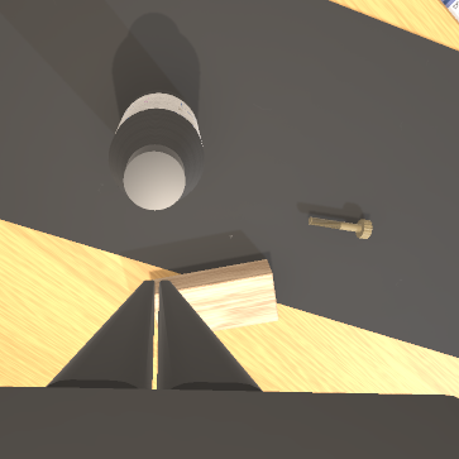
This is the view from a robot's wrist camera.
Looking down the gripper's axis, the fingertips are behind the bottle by 119 millimeters.
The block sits 252 millimeters from the gripper's fingertips.
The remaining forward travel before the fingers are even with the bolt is 224 millimeters.
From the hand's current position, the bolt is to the right.
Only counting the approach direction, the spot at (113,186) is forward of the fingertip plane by 236 millimeters.
